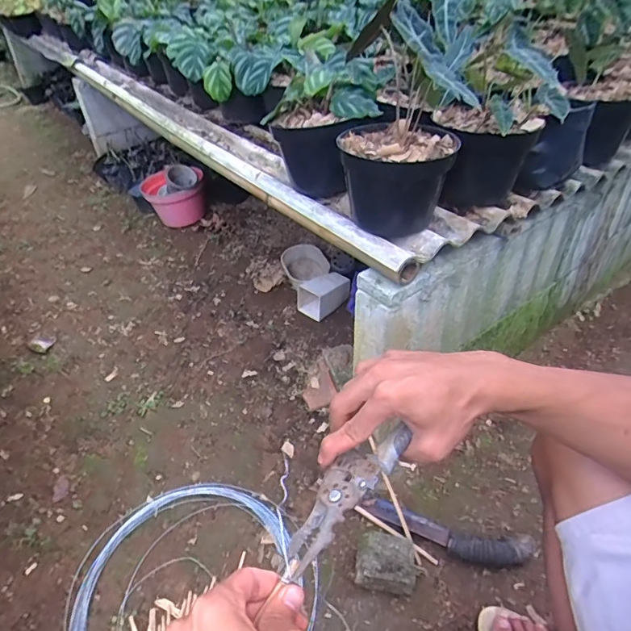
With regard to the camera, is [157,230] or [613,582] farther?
[157,230]

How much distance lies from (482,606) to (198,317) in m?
0.946

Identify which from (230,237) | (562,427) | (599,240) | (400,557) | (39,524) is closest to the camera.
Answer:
(562,427)

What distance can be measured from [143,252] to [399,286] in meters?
1.162

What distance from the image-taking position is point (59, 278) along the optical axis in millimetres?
1457

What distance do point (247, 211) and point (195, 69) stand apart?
1.975 ft

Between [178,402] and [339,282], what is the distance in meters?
0.526

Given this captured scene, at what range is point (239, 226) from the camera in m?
1.646

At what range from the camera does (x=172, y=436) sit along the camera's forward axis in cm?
96.7

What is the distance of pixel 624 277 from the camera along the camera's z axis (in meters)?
1.309

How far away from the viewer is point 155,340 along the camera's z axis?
1.211m

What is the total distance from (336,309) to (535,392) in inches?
34.88

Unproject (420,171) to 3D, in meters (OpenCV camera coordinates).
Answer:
(0.141, -0.193, 0.604)

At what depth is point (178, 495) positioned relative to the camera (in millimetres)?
866

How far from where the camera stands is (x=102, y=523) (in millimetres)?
832

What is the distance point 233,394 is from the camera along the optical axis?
105.8 centimetres

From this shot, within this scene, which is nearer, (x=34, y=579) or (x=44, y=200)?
(x=34, y=579)

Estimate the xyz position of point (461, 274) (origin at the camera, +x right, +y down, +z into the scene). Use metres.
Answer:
(0.245, -0.068, 0.755)

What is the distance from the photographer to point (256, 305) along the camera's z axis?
1300 millimetres

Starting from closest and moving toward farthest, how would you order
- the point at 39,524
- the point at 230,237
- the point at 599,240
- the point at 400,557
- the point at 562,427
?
1. the point at 562,427
2. the point at 400,557
3. the point at 39,524
4. the point at 599,240
5. the point at 230,237

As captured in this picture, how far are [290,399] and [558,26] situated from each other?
1.281m

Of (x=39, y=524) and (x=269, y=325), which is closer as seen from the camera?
(x=39, y=524)

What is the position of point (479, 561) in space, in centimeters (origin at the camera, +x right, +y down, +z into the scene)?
(27.2, 40.7, 74.8)
